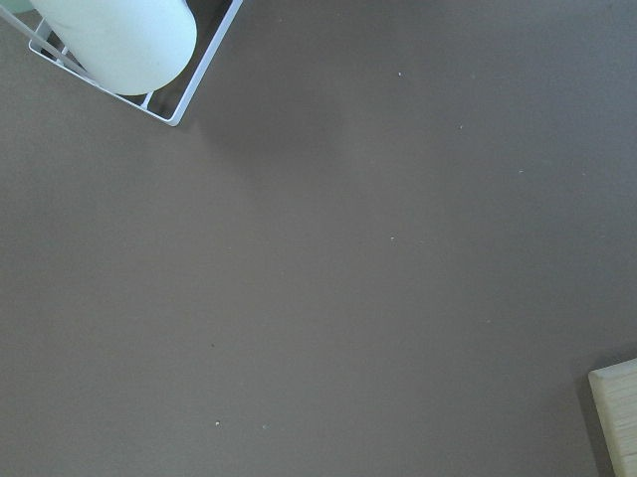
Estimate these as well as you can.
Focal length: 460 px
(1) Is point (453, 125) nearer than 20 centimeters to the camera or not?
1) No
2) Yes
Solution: 1
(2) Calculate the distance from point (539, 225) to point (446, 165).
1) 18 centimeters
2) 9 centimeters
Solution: 2
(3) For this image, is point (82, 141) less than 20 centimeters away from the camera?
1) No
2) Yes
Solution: 1
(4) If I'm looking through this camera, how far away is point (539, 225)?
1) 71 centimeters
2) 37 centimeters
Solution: 2
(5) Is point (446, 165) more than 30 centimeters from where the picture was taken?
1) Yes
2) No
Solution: 1
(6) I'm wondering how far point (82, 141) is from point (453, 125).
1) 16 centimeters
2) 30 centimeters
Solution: 2
